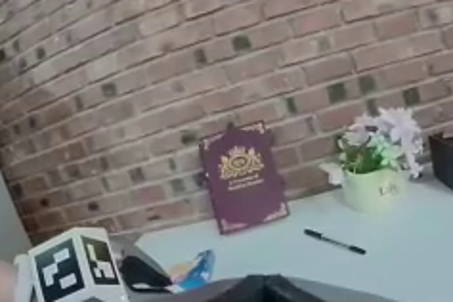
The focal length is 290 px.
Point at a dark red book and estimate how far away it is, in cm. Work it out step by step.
Location: (245, 186)
Edge pixels: (228, 129), (256, 224)
Apparent span = sqrt((256 - 228)^2 + (224 - 129)^2) = 99 px
Physical span: about 21.7 cm
Distance from the camera = focal length * physical span / apparent span = 290 * 21.7 / 99 = 63.6 cm
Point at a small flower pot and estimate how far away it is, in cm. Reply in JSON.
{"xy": [371, 192], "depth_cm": 52.6}
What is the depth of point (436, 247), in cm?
37.3
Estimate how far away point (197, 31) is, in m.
0.651
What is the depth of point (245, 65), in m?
0.662
